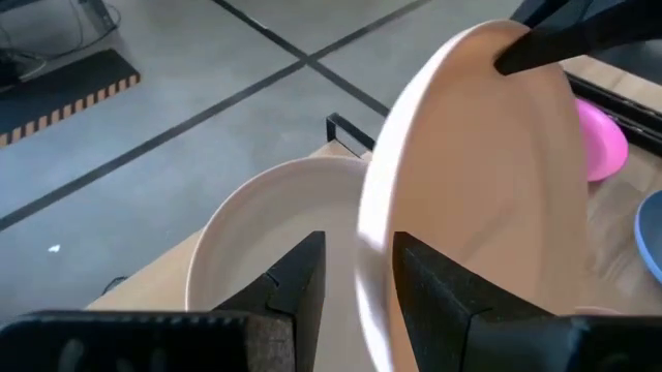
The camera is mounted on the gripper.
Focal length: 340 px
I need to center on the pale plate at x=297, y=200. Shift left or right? left
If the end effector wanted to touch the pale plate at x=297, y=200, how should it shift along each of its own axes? left by 0.038 m / down by 0.040 m / forward by 0.139 m
